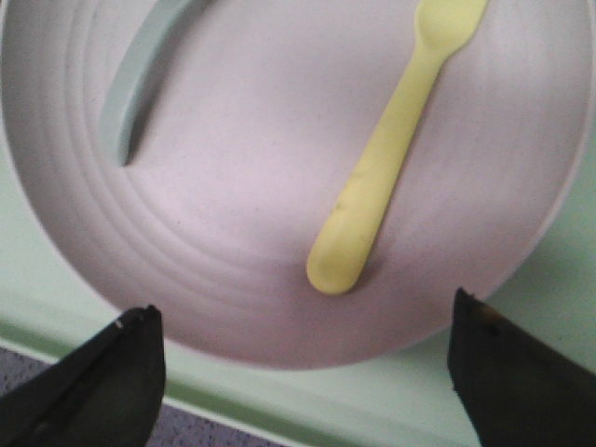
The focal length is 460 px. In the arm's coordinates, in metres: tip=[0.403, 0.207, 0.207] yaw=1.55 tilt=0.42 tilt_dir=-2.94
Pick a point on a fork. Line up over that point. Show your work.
Fork: at (392, 154)
Spot straight below the gripper: (322, 298)
Offset right in the picture ≈ 0.030 m
Offset up in the picture ≈ 0.059 m
Picture right, in the arm's axes = (cos(yaw), sin(yaw)) = (cos(1.55), sin(1.55)) = (0.021, 1.000)
Picture up, in the arm's axes = (-sin(yaw), cos(yaw)) = (-1.000, 0.021)
Move = offset right × picture right + offset up × picture up = 0.030 × (0.021, 1.000) + 0.059 × (-1.000, 0.021) = (-0.058, 0.031) m
New position = tip + move = (0.403, 0.207) + (-0.058, 0.031) = (0.345, 0.238) m
Distance to move = √((-0.058)² + 0.031²) = 0.066 m
Lined up already (within 0.02 m)? 0.066 ≥ 0.02, so no
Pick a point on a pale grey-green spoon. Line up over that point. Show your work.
Pale grey-green spoon: at (140, 80)
Spot straight below the gripper: (322, 298)
Offset right in the picture ≈ -0.076 m
Offset up in the picture ≈ 0.094 m
Picture right, in the arm's axes = (cos(yaw), sin(yaw)) = (cos(1.55), sin(1.55)) = (0.021, 1.000)
Picture up, in the arm's axes = (-sin(yaw), cos(yaw)) = (-1.000, 0.021)
Move = offset right × picture right + offset up × picture up = -0.076 × (0.021, 1.000) + 0.094 × (-1.000, 0.021) = (-0.096, -0.074) m
New position = tip + move = (0.403, 0.207) + (-0.096, -0.074) = (0.307, 0.133) m
Distance to move = √((-0.096)² + (-0.074)²) = 0.121 m
Lined up already (within 0.02 m)? 0.121 ≥ 0.02, so no
